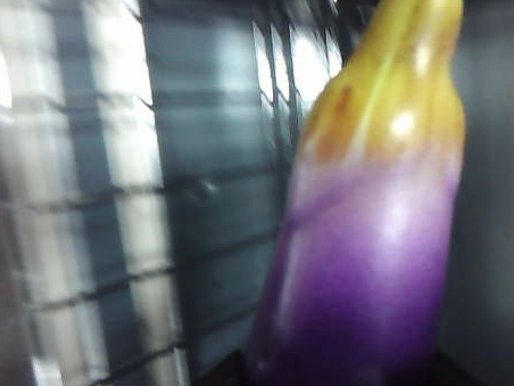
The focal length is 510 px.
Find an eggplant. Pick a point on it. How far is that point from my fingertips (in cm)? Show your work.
Where the fingertips would meet: at (334, 365), depth: about 12.3 cm
Eggplant: at (342, 339), depth: about 9.2 cm
Ahead = object depth - fingertip depth = 9.2 - 12.3 = -3.1 cm
Right of the fingertips: about 0.1 cm
Down from the fingertips: about -1.2 cm
Distance = sqrt(ahead^2 + right^2 + down^2) = sqrt((-3.1)^2 + 0.1^2 + (-1.2)^2) = 3.3 cm
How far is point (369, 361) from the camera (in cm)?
9.2
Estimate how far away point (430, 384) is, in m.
0.103
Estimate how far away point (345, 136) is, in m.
0.096
